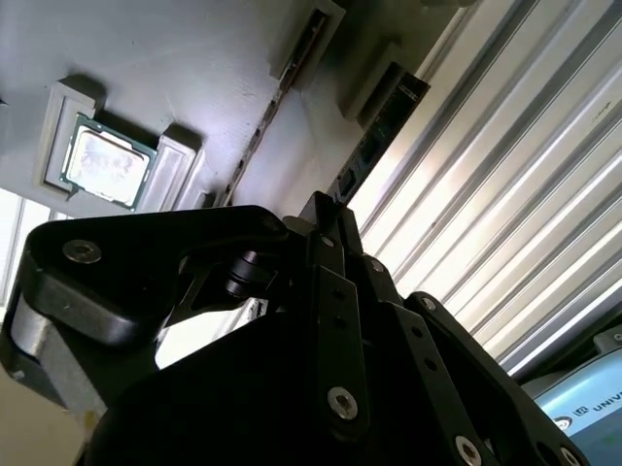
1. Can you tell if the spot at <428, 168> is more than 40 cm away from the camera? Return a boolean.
False
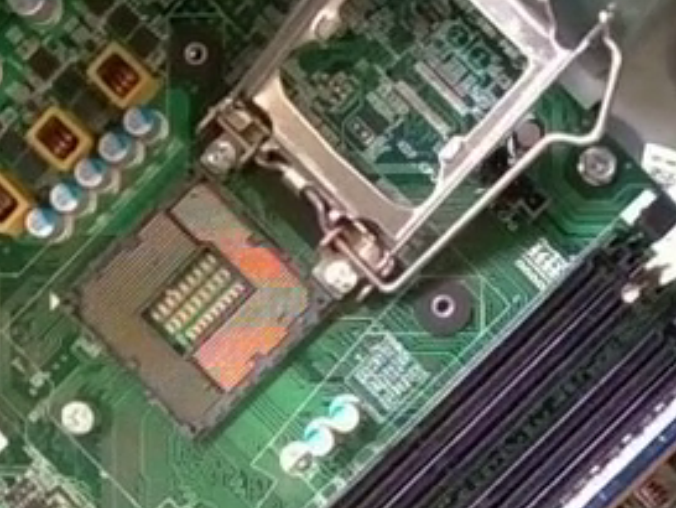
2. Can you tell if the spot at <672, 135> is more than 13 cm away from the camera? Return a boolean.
True
